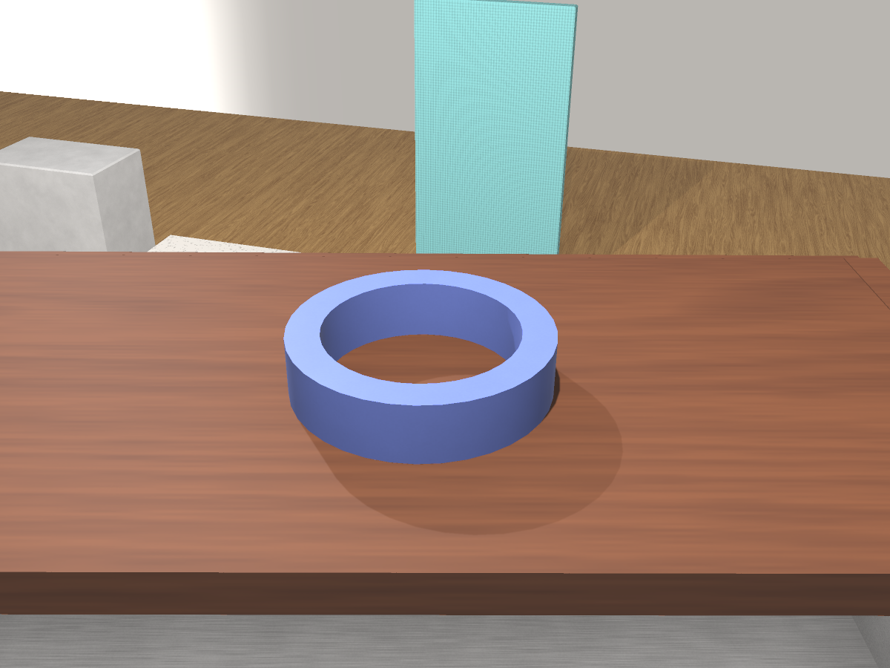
From the camera, point (x=684, y=624) is more distant than point (x=482, y=375) by 8.6 cm.
The real-world distance between point (x=139, y=335) and point (x=882, y=253) is approximately 346.8 cm.
Checking point (x=882, y=253) against point (x=158, y=517), the farther from the camera turns out to be point (x=882, y=253).
The distance from the camera to point (x=87, y=551) is 27.5 cm.
